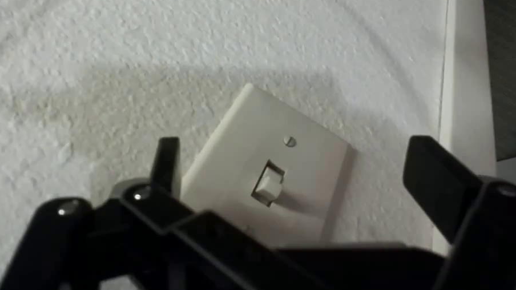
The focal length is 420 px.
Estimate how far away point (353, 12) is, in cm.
35.0
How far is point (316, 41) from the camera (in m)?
0.300
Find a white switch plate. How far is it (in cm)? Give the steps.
Location: (246, 143)
Opposite edges: (209, 138), (329, 210)
Apparent size = √((329 - 209)² + (210 - 138)²) = 140 px
Actual size ≈ 6.7 cm
Distance = focal length · actual size / apparent size = 420 · 6.7 / 140 = 20.1 cm
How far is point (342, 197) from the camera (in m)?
0.214
